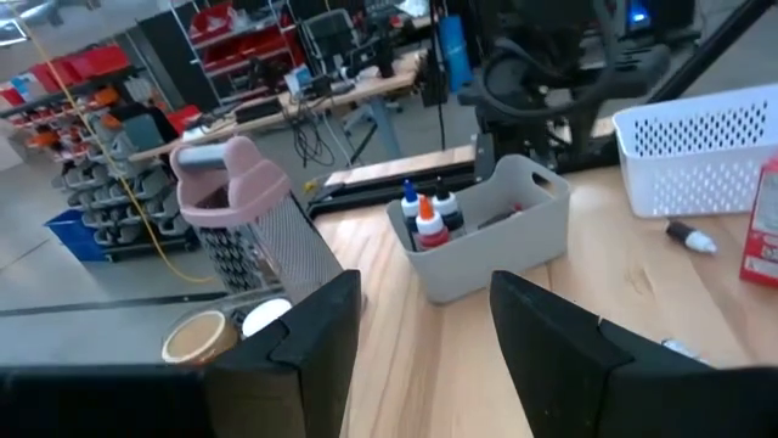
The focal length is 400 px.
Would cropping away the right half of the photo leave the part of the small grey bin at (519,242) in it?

No

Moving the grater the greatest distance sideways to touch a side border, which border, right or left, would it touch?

Right

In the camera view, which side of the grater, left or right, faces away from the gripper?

Left

